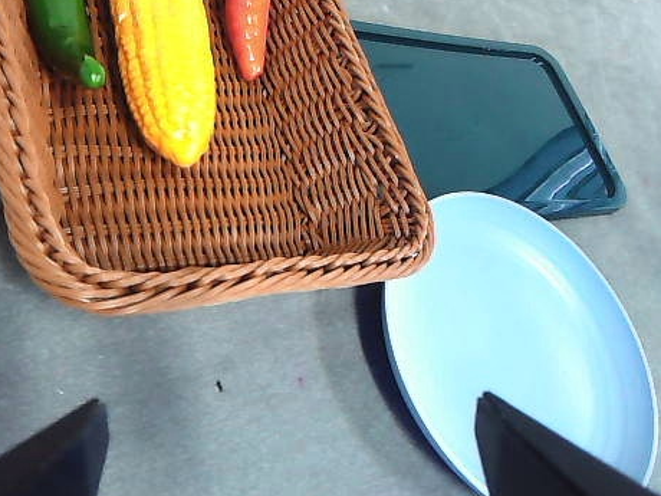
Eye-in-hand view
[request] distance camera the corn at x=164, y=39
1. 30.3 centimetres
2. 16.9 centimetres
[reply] 1
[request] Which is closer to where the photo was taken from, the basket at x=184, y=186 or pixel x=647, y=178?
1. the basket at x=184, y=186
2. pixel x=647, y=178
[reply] 1
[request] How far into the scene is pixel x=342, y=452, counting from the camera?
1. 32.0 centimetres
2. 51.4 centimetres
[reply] 1
